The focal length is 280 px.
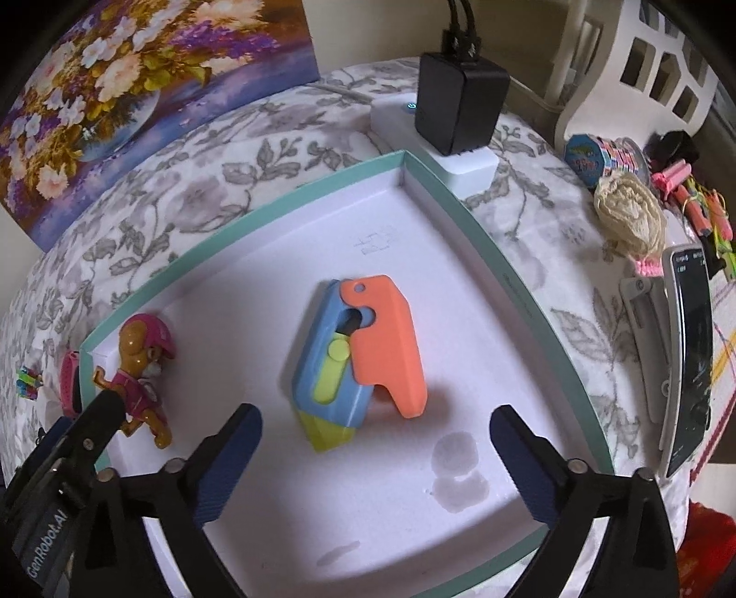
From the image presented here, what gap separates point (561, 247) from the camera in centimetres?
16.5

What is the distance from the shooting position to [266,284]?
16.5cm

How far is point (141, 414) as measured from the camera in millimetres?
121

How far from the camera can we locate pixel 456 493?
0.404 ft

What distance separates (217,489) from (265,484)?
0.073 m

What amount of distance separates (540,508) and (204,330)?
0.634ft

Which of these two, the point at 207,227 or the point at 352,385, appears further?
the point at 207,227

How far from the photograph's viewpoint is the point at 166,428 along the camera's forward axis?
0.135m

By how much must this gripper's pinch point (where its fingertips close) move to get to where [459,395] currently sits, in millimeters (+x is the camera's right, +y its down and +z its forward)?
(44, 1, 9)

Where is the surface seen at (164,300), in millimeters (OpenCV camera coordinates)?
(-147, -17, 160)

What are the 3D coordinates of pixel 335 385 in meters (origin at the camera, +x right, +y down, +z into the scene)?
(-0.017, 0.028, 0.127)

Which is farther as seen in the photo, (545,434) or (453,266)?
(453,266)

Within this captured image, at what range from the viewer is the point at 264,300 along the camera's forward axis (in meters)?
0.161

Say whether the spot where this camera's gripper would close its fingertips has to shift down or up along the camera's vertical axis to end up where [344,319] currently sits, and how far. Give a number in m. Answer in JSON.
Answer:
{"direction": "up", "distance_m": 0.039}

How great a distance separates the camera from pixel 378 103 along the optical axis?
0.599 ft

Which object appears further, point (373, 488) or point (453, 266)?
point (453, 266)

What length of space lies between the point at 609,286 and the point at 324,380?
20.6 centimetres

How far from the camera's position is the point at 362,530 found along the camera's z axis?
0.120m

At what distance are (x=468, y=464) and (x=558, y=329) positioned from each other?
0.097 metres

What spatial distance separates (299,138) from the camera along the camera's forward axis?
205 millimetres

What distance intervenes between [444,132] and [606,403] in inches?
7.80

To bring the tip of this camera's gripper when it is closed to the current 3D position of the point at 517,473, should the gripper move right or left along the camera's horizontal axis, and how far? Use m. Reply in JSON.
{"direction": "right", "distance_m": 0.049}

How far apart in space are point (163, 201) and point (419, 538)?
344 mm

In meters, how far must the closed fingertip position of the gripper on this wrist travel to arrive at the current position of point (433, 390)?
0.032

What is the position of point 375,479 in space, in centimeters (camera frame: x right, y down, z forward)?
(0.1, 7.8, 12.8)
